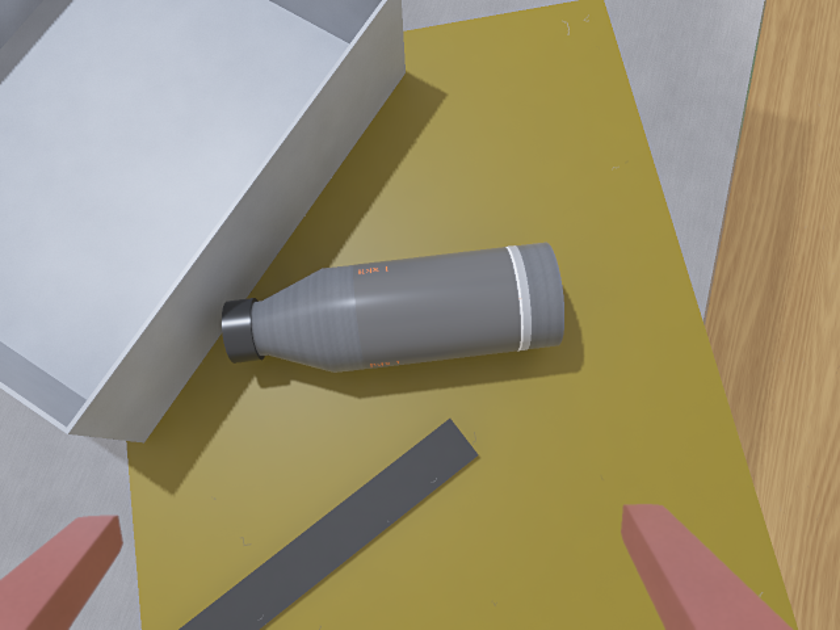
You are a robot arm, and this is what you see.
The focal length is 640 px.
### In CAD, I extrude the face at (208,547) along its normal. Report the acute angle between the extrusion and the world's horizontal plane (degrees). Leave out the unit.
90

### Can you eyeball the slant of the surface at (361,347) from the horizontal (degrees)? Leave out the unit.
47

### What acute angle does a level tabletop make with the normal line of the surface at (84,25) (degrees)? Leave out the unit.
90

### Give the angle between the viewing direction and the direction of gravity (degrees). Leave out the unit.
14

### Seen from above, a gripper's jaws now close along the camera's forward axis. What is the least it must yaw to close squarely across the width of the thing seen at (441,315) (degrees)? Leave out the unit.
7

